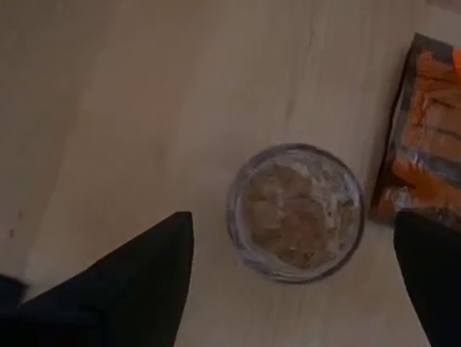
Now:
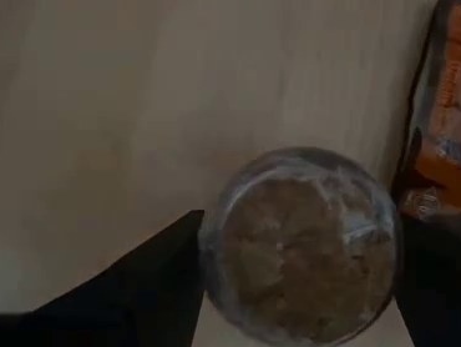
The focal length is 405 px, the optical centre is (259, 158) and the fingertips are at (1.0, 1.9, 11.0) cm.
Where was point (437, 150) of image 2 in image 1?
[409, 158]
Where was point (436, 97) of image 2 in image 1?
[408, 119]
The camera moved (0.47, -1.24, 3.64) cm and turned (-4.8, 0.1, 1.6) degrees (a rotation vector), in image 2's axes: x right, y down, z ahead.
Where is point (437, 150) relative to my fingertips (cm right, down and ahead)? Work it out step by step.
Same point in image 1: (409, 158)
Lens distortion: small
Corrected for the turn = (409, 158) rotated by (4.8, -0.1, -1.6) degrees = (408, 120)
Shift in y = 120 - 150 = -30 px
Pixels from centre = 120 - 158 = -38 px
Depth = (focal length * move down - pixels from centre * move ahead) / shift = (405 * (-1.24) - (-38) * 3.64) / (-30) = (-502.2 - (-138.32)) / (-30) = -363.88 / (-30) = 12.1 cm
Right of the camera = (x - centre x) * depth / focal length = (437 - 259) * 12.1 / 405 = 5.3 cm
Down from the camera = (y - centre y) * depth / focal length = (150 - 158) * 12.1 / 405 = -0.2 cm
From the fingertips = (right, down, depth) - fingertips = (5.3, -0.2, 12.1) - (1.0, 1.9, 11.0) = (4.3, -2.1, 1.1) cm
Between the fingers? no
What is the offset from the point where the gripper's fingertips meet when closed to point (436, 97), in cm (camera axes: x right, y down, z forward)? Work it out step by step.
Same point in image 1: (408, 119)
Lens distortion: small
Corrected for the turn = (408, 119) rotated by (4.8, -0.1, -1.6) degrees = (407, 80)
Shift in x = 407 - 436 = -29 px
Pixels from centre = 407 - 259 = 148 px
Depth = (focal length * move right - pixels from centre * move ahead) / shift = (405 * 0.47 - 148 * 3.64) / (-29) = (190.35 - 538.72) / (-29) = -348.37 / (-29) = 12.0 cm
Right of the camera = (x - centre x) * depth / focal length = (436 - 259) * 12.0 / 405 = 5.2 cm
Down from the camera = (y - centre y) * depth / focal length = (97 - 158) * 12.0 / 405 = -1.8 cm
From the fingertips = (right, down, depth) - fingertips = (5.2, -1.8, 12.0) - (1.0, 1.9, 11.0) = (4.2, -3.7, 1.0) cm
Between the fingers? no
